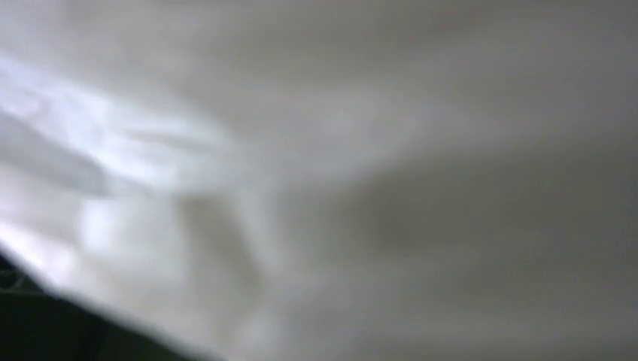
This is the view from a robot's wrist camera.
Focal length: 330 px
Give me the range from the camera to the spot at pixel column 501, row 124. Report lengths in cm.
roughly 15.8 cm
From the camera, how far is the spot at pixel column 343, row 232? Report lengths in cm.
roughly 18.3 cm
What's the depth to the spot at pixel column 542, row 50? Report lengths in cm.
roughly 15.1 cm
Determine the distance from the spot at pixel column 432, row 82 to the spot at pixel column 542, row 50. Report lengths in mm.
roughly 50 mm
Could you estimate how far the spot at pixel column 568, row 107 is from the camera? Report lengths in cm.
roughly 14.8 cm
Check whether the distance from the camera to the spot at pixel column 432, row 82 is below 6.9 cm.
no
